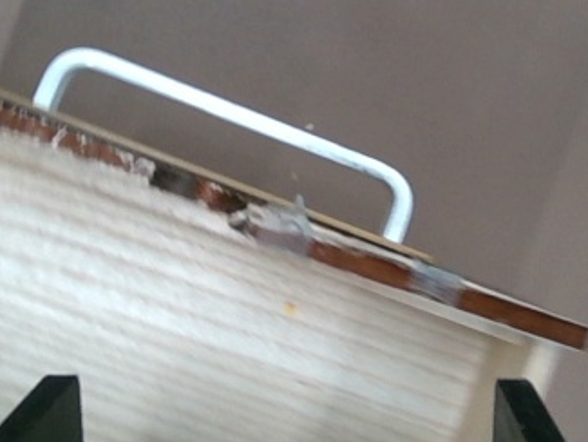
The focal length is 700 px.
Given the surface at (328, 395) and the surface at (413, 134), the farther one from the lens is the surface at (413, 134).
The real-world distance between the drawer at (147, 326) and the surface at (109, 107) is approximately one hundred sixty-six millimetres.
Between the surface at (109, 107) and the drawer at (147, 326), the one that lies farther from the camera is the surface at (109, 107).
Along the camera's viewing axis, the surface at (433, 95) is four hundred thirty-seven millimetres out.
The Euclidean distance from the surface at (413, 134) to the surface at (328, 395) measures one hundred eighty-four millimetres.
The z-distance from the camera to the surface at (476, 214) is four hundred fifty-one millimetres.
